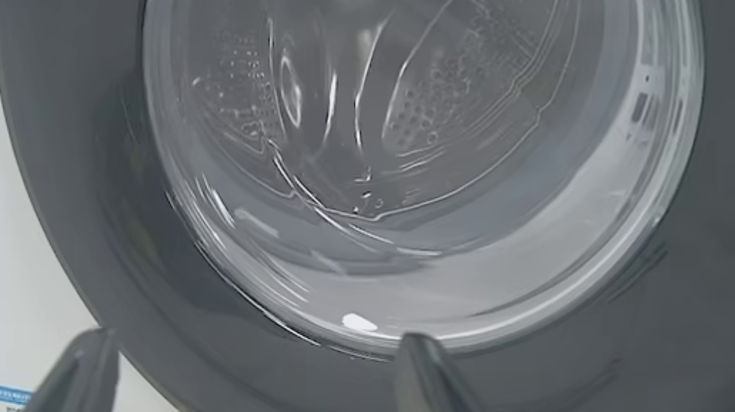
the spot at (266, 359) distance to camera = 0.49 m.
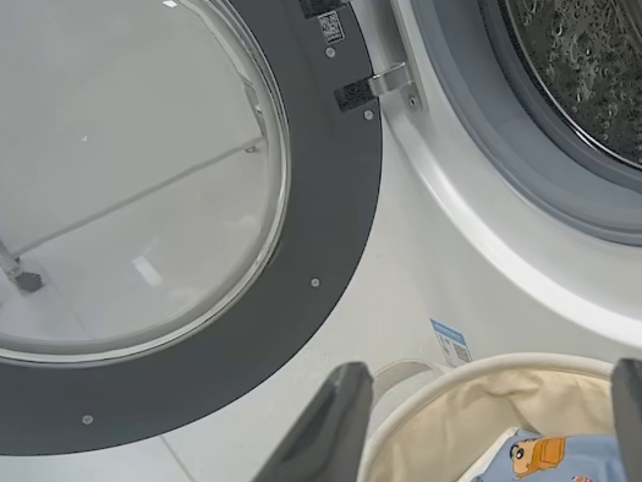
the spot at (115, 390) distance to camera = 0.51 m.
